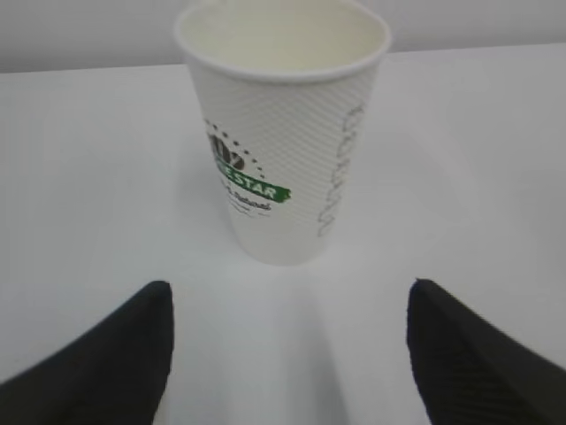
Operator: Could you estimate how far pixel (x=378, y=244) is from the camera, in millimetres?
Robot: 245 mm
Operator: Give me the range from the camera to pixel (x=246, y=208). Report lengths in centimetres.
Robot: 20.6 cm
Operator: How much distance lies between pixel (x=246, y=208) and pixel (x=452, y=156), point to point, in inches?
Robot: 6.9 in
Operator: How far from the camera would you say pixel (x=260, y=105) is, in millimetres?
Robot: 157 mm
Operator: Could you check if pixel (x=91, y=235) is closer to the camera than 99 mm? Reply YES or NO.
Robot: NO
